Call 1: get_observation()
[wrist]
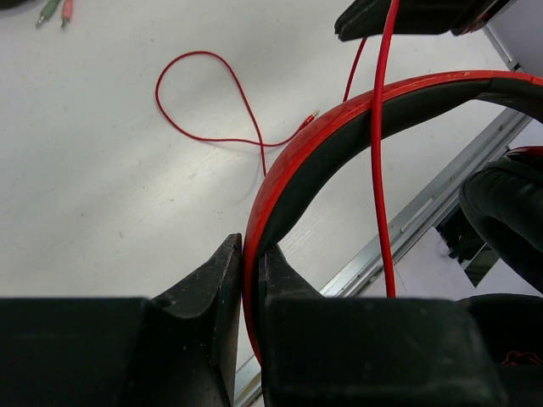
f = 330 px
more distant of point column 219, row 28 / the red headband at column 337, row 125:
point column 219, row 28
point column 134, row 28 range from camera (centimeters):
39.1
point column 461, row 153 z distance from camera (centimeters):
51.4
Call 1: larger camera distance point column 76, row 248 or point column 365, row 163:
point column 365, row 163
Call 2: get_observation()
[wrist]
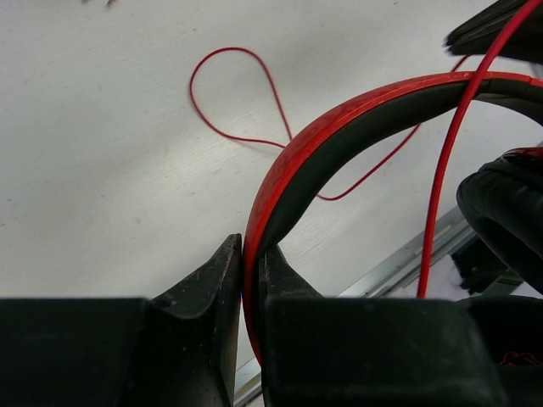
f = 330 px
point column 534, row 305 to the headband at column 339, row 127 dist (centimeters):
12.7
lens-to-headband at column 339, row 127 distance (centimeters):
10.9
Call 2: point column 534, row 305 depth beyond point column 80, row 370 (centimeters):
11.9
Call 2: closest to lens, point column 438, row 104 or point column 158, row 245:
point column 438, row 104
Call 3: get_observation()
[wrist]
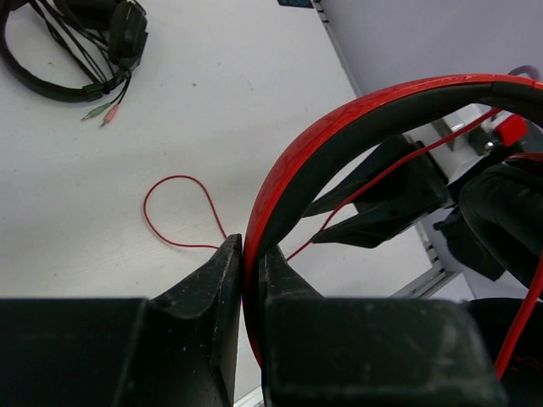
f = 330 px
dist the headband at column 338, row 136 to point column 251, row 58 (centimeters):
60.0
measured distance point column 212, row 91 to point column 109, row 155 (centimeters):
21.4
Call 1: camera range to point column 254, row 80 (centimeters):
42.7
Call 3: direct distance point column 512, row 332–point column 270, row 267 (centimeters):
12.3
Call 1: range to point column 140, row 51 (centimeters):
39.0
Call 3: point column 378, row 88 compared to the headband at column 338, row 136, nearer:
headband at column 338, row 136
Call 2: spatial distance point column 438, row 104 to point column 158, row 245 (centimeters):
31.8
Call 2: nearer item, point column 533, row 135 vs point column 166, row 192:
point column 166, row 192
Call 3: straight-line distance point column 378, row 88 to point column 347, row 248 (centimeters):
41.7
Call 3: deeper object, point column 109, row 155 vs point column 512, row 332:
point column 109, row 155
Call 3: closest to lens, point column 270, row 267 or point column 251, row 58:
point column 270, row 267
